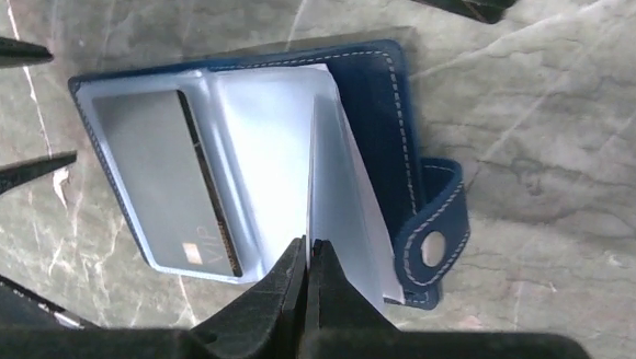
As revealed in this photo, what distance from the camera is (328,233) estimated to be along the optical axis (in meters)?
0.156

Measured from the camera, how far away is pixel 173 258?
8.93 inches

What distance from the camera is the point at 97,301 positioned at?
315mm

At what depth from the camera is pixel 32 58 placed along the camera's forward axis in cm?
19.5

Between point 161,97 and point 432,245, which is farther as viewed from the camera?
point 161,97

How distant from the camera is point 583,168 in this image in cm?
13.6

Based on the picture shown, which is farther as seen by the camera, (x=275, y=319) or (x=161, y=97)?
(x=161, y=97)

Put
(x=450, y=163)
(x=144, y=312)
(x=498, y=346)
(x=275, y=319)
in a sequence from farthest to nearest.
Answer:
(x=144, y=312)
(x=450, y=163)
(x=275, y=319)
(x=498, y=346)

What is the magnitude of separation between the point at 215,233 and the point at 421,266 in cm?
9.9

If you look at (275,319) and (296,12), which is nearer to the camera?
(275,319)

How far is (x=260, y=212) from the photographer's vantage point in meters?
0.192

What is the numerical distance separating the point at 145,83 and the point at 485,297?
15.0cm

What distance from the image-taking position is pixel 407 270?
0.137 metres

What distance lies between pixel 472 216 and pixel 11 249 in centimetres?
32.5

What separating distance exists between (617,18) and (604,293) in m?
0.086

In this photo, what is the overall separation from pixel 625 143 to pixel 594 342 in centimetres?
7.4

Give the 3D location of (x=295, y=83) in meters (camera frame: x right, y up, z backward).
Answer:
(-0.007, 0.031, -0.154)

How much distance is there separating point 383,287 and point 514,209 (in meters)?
0.055

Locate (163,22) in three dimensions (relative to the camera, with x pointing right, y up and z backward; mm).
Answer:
(-58, 60, -182)

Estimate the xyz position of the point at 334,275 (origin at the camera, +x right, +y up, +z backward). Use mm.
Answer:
(4, -22, -108)

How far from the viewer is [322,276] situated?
0.107 m

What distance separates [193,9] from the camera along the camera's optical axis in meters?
0.173

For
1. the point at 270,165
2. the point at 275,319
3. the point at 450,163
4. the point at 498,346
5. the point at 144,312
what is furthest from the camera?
the point at 144,312
